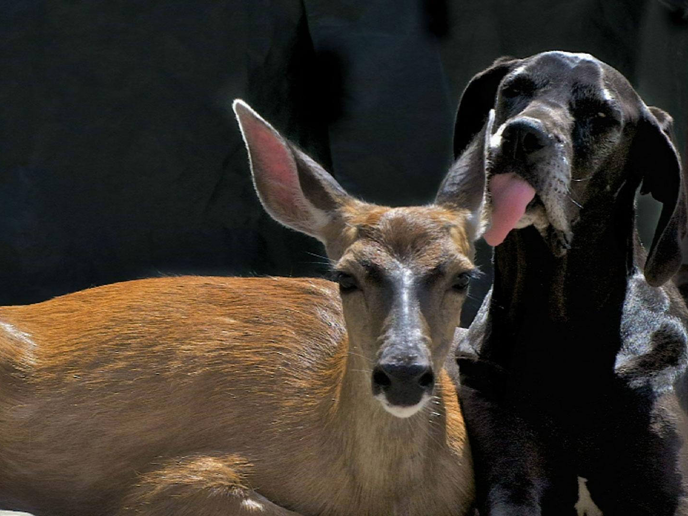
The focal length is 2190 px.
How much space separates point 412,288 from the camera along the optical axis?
5.88 meters

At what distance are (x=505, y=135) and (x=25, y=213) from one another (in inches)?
180

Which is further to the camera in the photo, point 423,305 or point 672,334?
point 672,334

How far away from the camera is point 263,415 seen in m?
6.83

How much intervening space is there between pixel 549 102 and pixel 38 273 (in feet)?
14.8

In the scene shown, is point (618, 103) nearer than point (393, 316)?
No

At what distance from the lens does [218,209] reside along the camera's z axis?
11.2m

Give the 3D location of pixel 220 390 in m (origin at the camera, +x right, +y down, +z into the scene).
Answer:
(-0.39, 0.42, 6.98)

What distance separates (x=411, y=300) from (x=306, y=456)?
976 millimetres

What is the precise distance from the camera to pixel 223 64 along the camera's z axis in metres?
11.1

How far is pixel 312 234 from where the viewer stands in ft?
22.1

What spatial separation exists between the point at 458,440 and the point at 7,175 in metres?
4.44

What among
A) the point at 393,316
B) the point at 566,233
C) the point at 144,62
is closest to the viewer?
the point at 393,316

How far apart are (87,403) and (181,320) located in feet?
1.68

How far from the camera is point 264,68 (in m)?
11.2

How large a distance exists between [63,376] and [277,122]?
428cm

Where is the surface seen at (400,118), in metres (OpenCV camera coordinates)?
(0.29, -0.72, 11.34)

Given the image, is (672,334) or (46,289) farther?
(46,289)

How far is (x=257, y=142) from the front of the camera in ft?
21.8

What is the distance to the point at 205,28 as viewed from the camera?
10994 mm

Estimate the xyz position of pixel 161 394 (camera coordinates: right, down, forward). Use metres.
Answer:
(-0.58, 0.44, 7.01)

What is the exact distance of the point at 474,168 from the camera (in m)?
6.66

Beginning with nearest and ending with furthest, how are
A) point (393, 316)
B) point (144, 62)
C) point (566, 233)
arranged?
point (393, 316) → point (566, 233) → point (144, 62)
